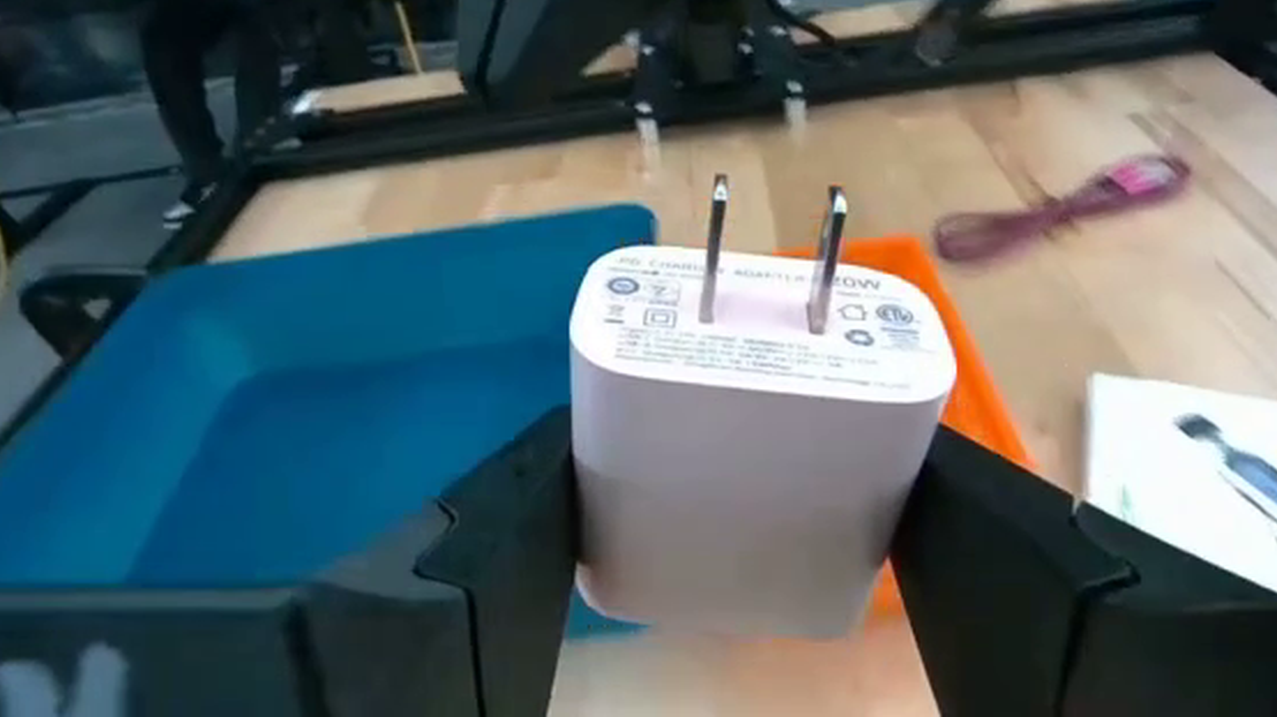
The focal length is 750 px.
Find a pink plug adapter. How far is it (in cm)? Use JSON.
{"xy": [757, 429], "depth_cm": 8.2}
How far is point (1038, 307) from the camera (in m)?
0.36
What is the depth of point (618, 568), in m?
0.10
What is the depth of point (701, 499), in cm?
8.8
